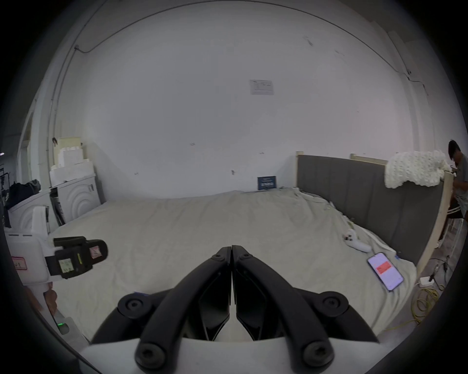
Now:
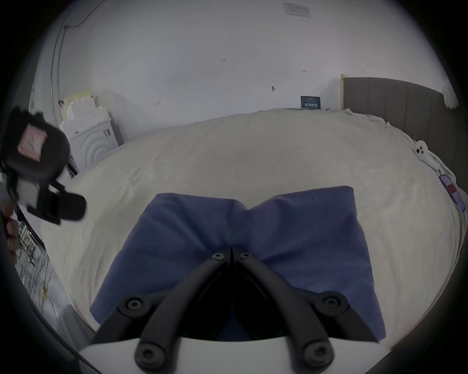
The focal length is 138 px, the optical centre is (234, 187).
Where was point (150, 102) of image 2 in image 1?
[129, 169]
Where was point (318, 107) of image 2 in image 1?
[274, 186]
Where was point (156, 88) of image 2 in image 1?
[136, 159]
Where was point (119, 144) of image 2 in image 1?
[101, 201]
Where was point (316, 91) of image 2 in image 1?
[273, 170]
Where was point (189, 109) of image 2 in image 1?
[162, 184]
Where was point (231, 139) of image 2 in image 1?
[179, 245]
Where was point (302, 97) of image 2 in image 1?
[258, 178]
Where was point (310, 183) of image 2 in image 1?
hidden
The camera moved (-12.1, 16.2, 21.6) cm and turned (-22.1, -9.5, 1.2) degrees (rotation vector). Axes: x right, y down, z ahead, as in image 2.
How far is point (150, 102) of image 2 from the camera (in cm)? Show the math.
In image 1: (129, 169)
Lens distortion: too large to triangulate
Depth ~ 96.1 cm
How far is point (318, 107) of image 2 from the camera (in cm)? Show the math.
In image 1: (274, 186)
Lens distortion: too large to triangulate
Depth ~ 88.0 cm
